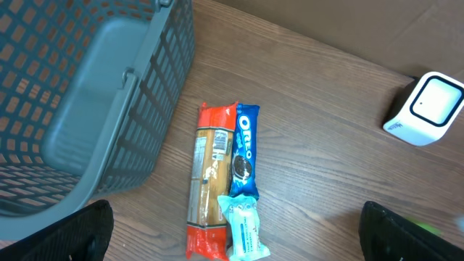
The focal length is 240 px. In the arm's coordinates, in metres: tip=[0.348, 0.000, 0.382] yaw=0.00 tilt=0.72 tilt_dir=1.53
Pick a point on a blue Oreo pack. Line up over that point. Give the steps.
Blue Oreo pack: pixel (243, 147)
Where the gripper would land: (224, 199)
Gap right in the picture ≈ 0.036 m
Gap up in the picture ≈ 0.099 m
Picture right, in the arm's axes = (cos(yaw), sin(yaw)) = (cos(0.00), sin(0.00)) = (1.000, 0.000)
Picture up, in the arm's axes = (-sin(yaw), cos(yaw)) = (0.000, 1.000)
Move = gap right × picture right + gap up × picture up = 0.036 × (1.000, 0.000) + 0.099 × (0.000, 1.000) = (0.036, 0.099) m
Goal = tip + move = (0.348, 0.000) + (0.036, 0.099) = (0.384, 0.099) m
Length of the move = √(0.036² + 0.099²) = 0.105 m
Lined up before moving (within 0.02 m)? 0.105 ≥ 0.02, so no
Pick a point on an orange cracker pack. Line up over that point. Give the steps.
Orange cracker pack: pixel (210, 184)
Where the gripper would land: (224, 199)
Gap right in the picture ≈ -0.026 m
Gap up in the picture ≈ 0.026 m
Picture right, in the arm's axes = (cos(yaw), sin(yaw)) = (cos(0.00), sin(0.00)) = (1.000, 0.000)
Picture up, in the arm's axes = (-sin(yaw), cos(yaw)) = (0.000, 1.000)
Move = gap right × picture right + gap up × picture up = -0.026 × (1.000, 0.000) + 0.026 × (0.000, 1.000) = (-0.026, 0.026) m
Goal = tip + move = (0.348, 0.000) + (-0.026, 0.026) = (0.322, 0.026) m
Length of the move = √((-0.026)² + 0.026²) = 0.037 m
Lined up before moving (within 0.02 m)? 0.037 ≥ 0.02, so no
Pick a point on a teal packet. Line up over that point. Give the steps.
Teal packet: pixel (247, 250)
Where the gripper would land: (224, 199)
Gap right in the picture ≈ 0.041 m
Gap up in the picture ≈ -0.085 m
Picture right, in the arm's axes = (cos(yaw), sin(yaw)) = (cos(0.00), sin(0.00)) = (1.000, 0.000)
Picture up, in the arm's axes = (-sin(yaw), cos(yaw)) = (0.000, 1.000)
Move = gap right × picture right + gap up × picture up = 0.041 × (1.000, 0.000) + (-0.085) × (0.000, 1.000) = (0.041, -0.085) m
Goal = tip + move = (0.348, 0.000) + (0.041, -0.085) = (0.389, -0.085) m
Length of the move = √(0.041² + (-0.085)²) = 0.094 m
Lined up before moving (within 0.02 m)? 0.094 ≥ 0.02, so no
